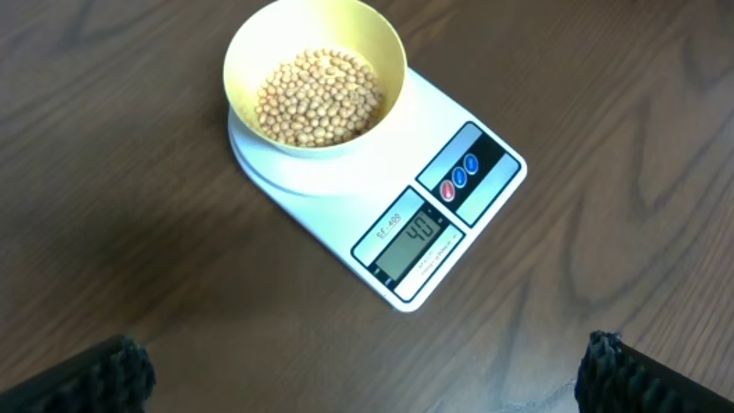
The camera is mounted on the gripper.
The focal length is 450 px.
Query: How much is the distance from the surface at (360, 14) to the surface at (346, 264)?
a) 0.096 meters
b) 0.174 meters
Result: b
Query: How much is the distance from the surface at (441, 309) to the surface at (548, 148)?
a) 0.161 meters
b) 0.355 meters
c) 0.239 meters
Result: a
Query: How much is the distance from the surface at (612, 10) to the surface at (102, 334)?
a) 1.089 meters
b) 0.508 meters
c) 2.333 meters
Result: b
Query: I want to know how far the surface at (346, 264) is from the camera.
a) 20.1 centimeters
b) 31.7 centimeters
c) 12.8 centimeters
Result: b
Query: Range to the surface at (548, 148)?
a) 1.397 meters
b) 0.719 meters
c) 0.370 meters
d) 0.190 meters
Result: c
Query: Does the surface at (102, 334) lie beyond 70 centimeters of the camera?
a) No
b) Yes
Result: a
